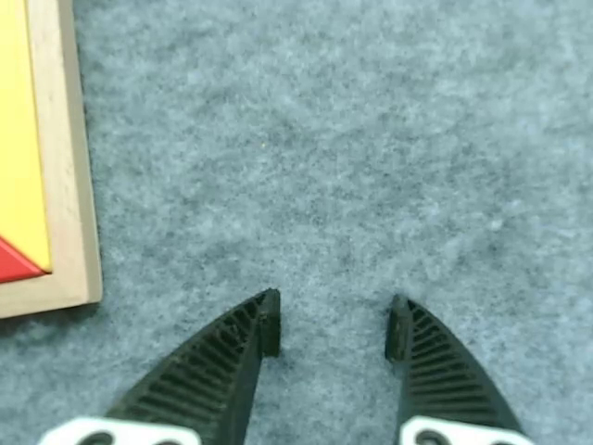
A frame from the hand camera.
Operator: i need the depth for pixel <357, 155>
Robot: About 125 mm.
Operator: Which is the more faraway one, pixel <71, 121> or pixel <222, 335>?
Robot: Pixel <71, 121>.
Operator: Find the distance between pixel <357, 155> and pixel <39, 171>.
Robot: About 92 mm.
Operator: Quick check: how far is pixel <71, 121> from pixel <552, 392>?
Robot: About 158 mm.
Operator: How far from pixel <2, 230> is pixel <222, 335>?
Robot: About 74 mm.
Operator: How far away does pixel <188, 260> sit from the point where this was shot?
Robot: About 125 mm.
